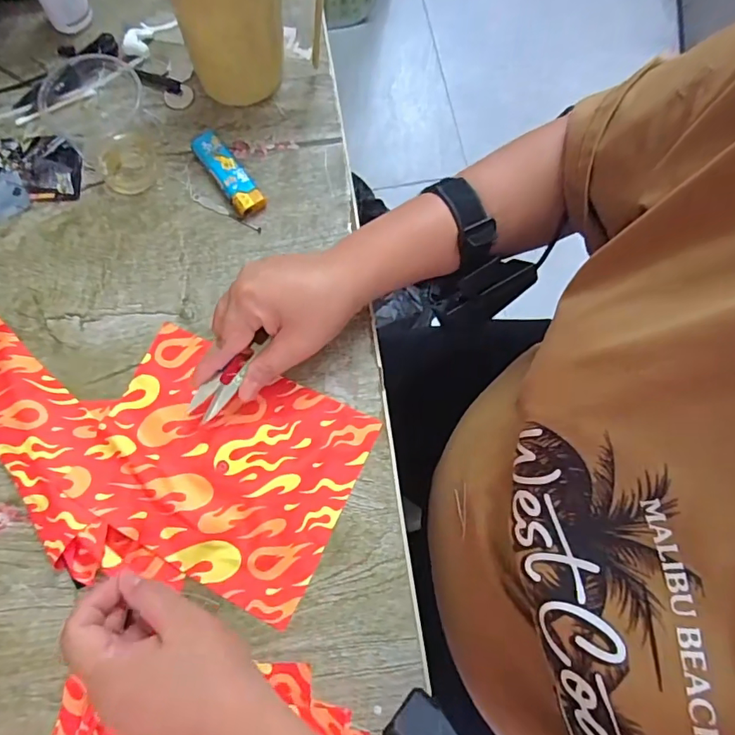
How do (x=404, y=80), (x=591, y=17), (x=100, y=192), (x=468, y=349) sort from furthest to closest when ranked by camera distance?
1. (x=591, y=17)
2. (x=404, y=80)
3. (x=468, y=349)
4. (x=100, y=192)

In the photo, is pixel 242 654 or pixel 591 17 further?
pixel 591 17

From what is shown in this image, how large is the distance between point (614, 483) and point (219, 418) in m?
0.244

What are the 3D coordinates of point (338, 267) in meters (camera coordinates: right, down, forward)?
(-0.021, -0.065, 0.324)

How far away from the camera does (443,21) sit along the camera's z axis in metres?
1.372

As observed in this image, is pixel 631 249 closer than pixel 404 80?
Yes

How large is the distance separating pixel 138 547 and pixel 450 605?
219mm

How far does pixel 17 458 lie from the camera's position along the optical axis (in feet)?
1.005

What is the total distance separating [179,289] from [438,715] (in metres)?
0.319

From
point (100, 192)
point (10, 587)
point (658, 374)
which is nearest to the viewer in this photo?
point (658, 374)

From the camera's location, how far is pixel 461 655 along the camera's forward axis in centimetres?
34.1

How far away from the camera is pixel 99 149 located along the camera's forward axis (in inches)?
15.10

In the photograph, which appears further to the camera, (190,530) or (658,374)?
(190,530)

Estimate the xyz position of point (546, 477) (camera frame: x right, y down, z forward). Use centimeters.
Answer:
(8.4, 5.4, 24.3)

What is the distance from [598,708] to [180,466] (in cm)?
26.6

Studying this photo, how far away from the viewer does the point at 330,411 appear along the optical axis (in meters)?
0.349

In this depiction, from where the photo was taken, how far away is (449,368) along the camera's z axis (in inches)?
22.47

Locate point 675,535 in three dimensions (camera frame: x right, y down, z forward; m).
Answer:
(0.121, 0.067, 0.204)

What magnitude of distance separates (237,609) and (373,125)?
3.958 ft

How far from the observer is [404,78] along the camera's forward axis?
4.329ft

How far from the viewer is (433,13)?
4.533 feet

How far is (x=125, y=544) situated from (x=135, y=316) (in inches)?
6.53

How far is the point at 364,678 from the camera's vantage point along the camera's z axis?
30.6 centimetres
